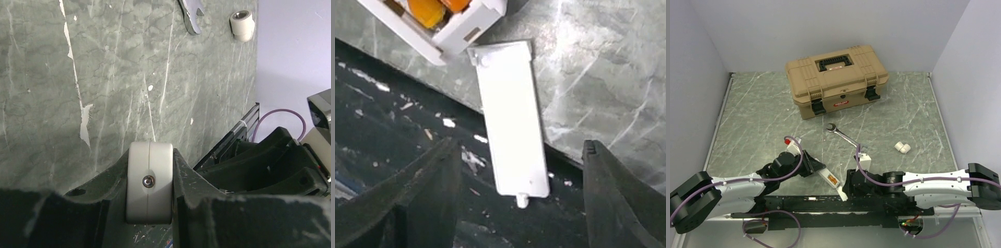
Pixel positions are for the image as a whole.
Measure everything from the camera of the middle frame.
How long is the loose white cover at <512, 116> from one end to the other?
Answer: 0.067 m
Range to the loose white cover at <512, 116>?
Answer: 0.186 m
